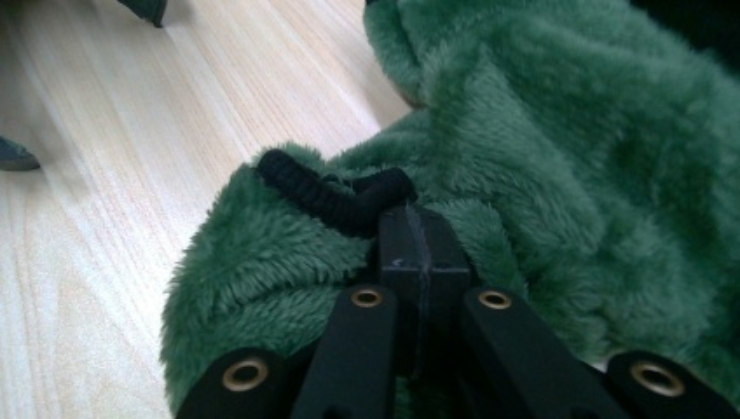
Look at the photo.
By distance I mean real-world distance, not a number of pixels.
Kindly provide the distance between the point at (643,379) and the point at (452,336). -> 3.2 centimeters
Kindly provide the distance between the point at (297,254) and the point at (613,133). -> 8.4 centimeters
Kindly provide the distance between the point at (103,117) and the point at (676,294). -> 19.9 centimeters
